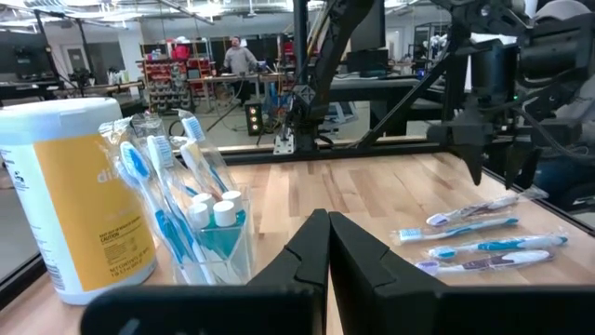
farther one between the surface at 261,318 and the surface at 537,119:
the surface at 537,119
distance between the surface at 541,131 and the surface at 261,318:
17.7in
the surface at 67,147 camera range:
11.0in
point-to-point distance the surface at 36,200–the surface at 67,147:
2.5in
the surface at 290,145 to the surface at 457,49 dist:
16.8in
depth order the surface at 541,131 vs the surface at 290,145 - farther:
the surface at 290,145
